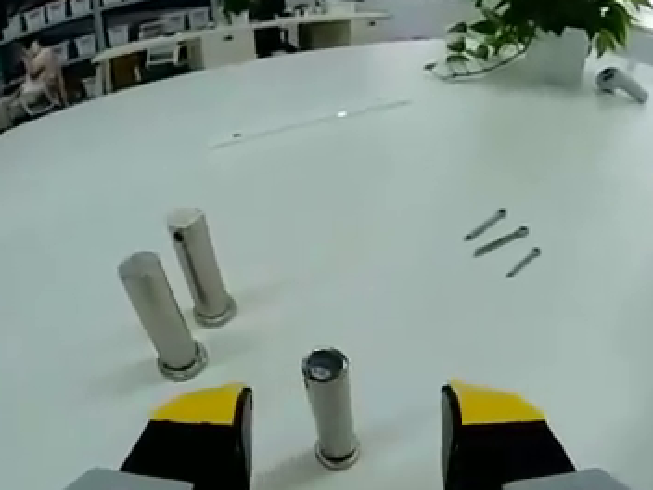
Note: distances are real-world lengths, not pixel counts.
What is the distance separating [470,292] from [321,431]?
0.419 ft

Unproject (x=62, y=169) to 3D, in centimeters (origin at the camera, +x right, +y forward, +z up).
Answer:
(-35.2, 42.7, 9.2)

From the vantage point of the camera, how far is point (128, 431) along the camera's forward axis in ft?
0.50

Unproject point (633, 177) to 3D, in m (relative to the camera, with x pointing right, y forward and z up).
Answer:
(0.329, 0.322, 0.067)

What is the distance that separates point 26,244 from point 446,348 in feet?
1.17

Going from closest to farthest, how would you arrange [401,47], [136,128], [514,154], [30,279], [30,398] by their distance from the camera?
[30,398], [30,279], [514,154], [136,128], [401,47]

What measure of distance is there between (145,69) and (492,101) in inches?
177.37

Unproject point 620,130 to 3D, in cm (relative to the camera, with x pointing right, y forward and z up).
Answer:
(43.6, 44.4, 16.2)

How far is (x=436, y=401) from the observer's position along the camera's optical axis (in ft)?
0.53

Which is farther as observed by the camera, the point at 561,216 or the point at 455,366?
the point at 561,216

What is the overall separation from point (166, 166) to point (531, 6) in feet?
2.30

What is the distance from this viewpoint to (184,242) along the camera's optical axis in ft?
0.59

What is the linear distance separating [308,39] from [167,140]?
3600 millimetres

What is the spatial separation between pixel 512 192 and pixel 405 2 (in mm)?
3748

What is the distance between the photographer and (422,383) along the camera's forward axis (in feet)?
0.56

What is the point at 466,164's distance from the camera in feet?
1.17

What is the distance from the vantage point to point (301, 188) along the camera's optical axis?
33.5 cm

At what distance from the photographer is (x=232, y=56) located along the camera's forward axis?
8.551 feet

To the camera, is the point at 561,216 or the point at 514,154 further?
the point at 514,154

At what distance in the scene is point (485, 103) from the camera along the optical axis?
0.53m

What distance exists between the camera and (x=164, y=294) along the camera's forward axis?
158mm

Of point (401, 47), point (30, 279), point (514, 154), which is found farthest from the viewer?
point (401, 47)
